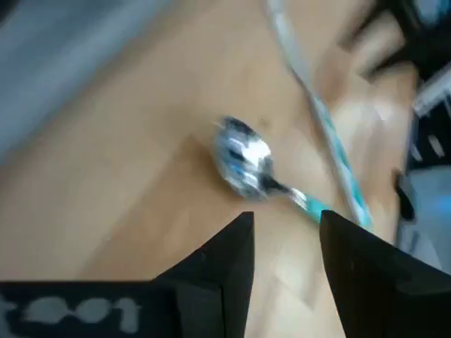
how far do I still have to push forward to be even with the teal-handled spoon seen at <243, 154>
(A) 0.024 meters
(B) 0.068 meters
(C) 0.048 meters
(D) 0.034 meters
C
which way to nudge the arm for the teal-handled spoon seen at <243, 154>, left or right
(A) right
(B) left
B
